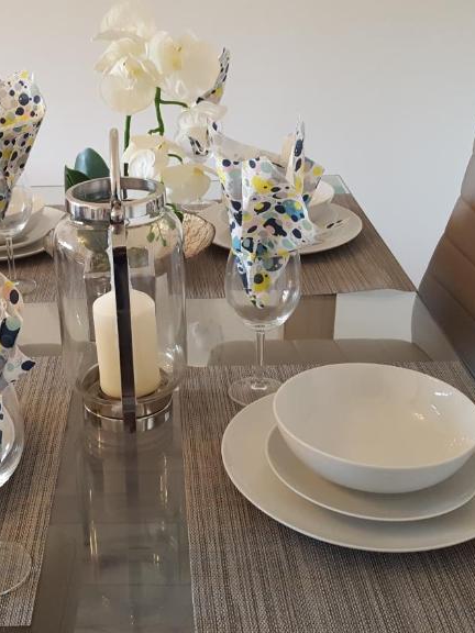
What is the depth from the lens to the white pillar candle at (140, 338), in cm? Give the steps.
Edges: (131, 290), (142, 396)
Physical size across the view ~ 13.0 cm
Size in the image = sqrt((142 - 131)**2 + (396 - 290)**2) = 107 px
Focal length ~ 900 px
Distance = focal length * physical size / size in the image = 900 * 13.0 / 107 = 109.3 cm
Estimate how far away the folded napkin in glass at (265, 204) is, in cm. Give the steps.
Edges: (218, 129), (255, 306)
Physical size across the view ~ 21.5 cm
Size in the image = sqrt((255 - 218)**2 + (306 - 129)**2) = 181 px
Distance = focal length * physical size / size in the image = 900 * 21.5 / 181 = 106.9 cm
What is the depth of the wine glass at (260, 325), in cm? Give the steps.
Edges: (234, 253), (234, 402)
Physical size across the view ~ 18.8 cm
Size in the image = 402 - 253 = 149 px
Distance = focal length * physical size / size in the image = 900 * 18.8 / 149 = 113.6 cm
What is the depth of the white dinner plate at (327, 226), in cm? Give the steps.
Edges: (213, 226), (363, 225)
Physical size across the view ~ 28.5 cm
Size in the image = sqrt((363 - 213)**2 + (226 - 225)**2) = 150 px
Distance = focal length * physical size / size in the image = 900 * 28.5 / 150 = 171.0 cm
